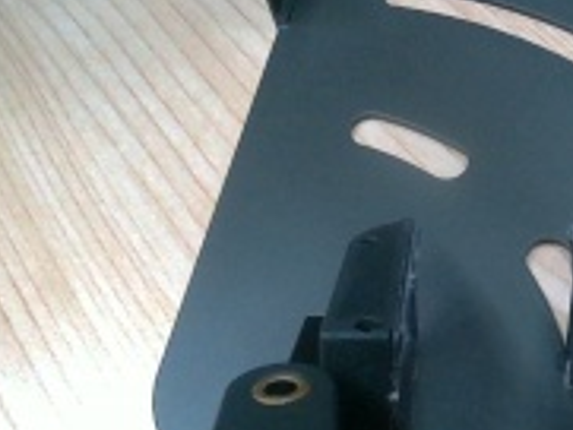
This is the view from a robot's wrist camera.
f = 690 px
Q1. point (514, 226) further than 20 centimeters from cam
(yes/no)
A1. No

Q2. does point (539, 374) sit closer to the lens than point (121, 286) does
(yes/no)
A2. Yes

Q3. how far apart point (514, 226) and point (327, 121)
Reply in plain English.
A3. Just about 4.6 centimeters.

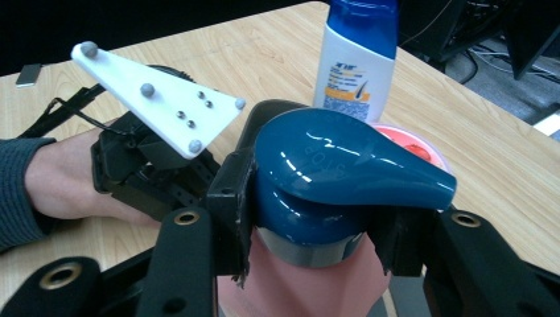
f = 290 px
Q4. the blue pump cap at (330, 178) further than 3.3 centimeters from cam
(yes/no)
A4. Yes

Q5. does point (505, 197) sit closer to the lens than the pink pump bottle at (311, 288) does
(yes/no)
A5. No

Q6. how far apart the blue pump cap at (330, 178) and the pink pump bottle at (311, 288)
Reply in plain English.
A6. Just about 4.2 centimeters.

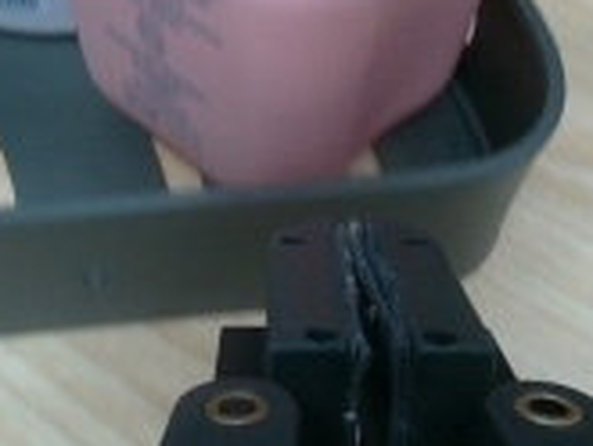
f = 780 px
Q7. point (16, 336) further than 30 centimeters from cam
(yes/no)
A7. No

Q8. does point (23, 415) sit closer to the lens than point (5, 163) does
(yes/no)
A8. Yes

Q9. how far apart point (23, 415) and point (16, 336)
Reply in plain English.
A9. Just about 1.7 centimeters.

